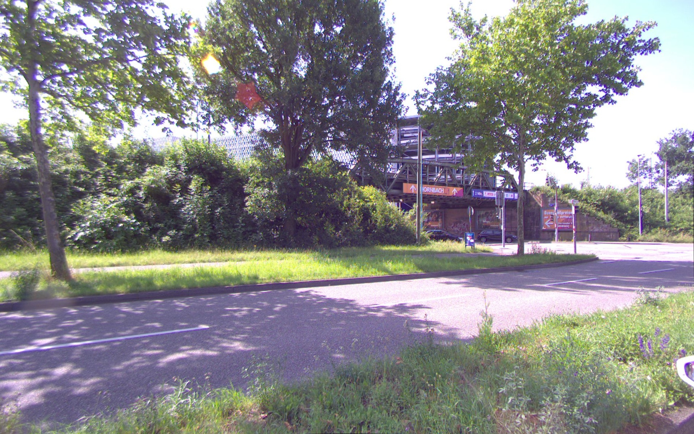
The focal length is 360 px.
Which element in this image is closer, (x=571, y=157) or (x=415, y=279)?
(x=415, y=279)

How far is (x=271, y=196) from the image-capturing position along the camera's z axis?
21.0 m

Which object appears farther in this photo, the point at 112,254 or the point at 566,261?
the point at 566,261

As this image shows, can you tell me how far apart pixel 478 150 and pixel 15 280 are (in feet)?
67.1

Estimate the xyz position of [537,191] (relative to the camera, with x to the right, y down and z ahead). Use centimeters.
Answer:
(2526, -361, 4780)

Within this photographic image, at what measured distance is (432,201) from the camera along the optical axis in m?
54.2

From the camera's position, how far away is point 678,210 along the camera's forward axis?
5277 cm

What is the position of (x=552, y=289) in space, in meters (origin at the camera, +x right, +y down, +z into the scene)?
(4.96, 1.64, 8.72)

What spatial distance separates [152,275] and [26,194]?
1460 cm

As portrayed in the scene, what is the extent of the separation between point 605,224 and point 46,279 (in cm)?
5335

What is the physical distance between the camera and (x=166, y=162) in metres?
23.7

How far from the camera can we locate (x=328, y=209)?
25.8 metres

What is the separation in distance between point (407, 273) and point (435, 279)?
1116 mm

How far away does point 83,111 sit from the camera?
35.8 ft

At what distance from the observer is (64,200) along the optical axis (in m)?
18.7

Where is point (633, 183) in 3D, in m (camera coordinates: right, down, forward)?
(42.94, -5.18, 53.75)

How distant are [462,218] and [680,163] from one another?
39.2 metres

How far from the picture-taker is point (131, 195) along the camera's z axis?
20.2 m

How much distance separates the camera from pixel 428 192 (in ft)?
132

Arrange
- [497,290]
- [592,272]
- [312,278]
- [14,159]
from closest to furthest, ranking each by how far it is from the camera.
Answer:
[497,290]
[312,278]
[592,272]
[14,159]

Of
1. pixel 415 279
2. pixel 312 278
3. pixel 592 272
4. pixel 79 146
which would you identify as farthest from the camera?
pixel 79 146

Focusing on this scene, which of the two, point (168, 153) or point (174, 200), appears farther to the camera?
point (168, 153)

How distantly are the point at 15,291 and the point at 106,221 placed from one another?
11.7 m
